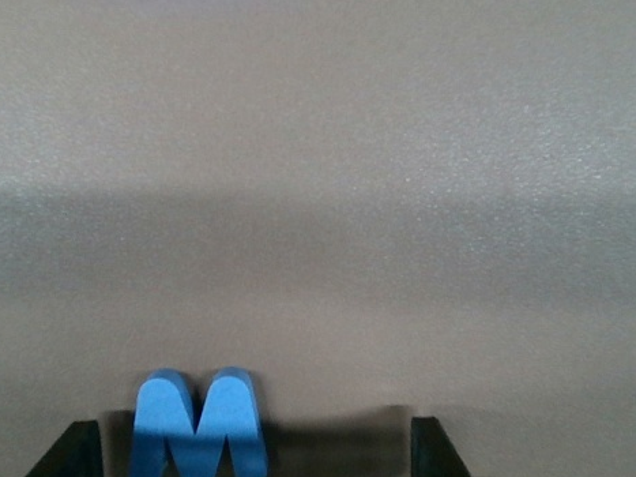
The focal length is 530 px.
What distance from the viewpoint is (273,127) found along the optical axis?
0.490 feet

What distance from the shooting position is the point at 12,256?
0.148 m

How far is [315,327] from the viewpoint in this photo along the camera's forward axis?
15.4 cm

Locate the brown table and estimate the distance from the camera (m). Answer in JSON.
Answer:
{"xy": [398, 205], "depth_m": 0.153}

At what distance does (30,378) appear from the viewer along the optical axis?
5.91 inches

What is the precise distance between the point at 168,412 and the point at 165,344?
19 millimetres

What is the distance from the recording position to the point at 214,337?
152 millimetres

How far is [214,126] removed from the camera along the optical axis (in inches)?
5.85

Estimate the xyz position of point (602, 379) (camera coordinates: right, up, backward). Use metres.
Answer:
(0.084, -0.042, -0.159)

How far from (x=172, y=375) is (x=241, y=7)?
0.349 ft

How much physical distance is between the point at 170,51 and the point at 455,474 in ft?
0.430

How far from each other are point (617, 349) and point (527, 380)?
0.092 ft

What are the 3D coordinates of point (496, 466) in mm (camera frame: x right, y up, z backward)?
(53, -68, -159)

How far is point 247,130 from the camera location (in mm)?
149

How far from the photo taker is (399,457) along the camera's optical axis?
15.7 cm
